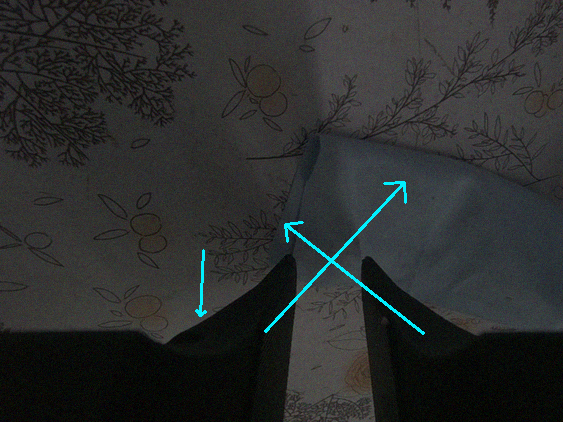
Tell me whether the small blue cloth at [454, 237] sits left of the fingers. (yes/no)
no
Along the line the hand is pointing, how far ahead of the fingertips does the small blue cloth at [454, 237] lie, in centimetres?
0.8 cm ahead.
